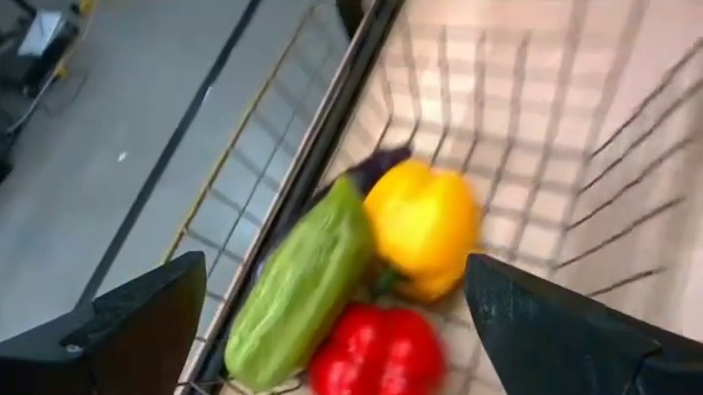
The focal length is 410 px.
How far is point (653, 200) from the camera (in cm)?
26.1
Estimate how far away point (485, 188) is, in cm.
31.1
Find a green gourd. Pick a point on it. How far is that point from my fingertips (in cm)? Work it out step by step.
Where the fingertips would meet: pixel (340, 269), depth ≈ 11.0 cm
Green gourd: pixel (299, 280), depth ≈ 21.6 cm
Ahead = object depth − fingertip depth = 21.6 − 11.0 = 10.6 cm
Right of the fingertips ≈ -1.2 cm
Down from the fingertips ≈ 2.5 cm
Distance = √(ahead² + right² + down²) = √(10.6² + (-1.2)² + 2.5²) = 11.0 cm
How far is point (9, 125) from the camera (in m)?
2.154
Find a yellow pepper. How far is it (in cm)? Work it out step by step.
Location: (419, 224)
Edges: (405, 162), (450, 290)
Span in pixels = √((450 − 405)² + (290 − 162)²) = 136 px
Actual span ≈ 8.6 cm
Distance = focal length × actual span / span in pixels = 410 × 8.6 / 136 = 25.9 cm
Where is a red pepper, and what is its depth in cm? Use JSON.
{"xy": [381, 357], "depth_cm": 21.5}
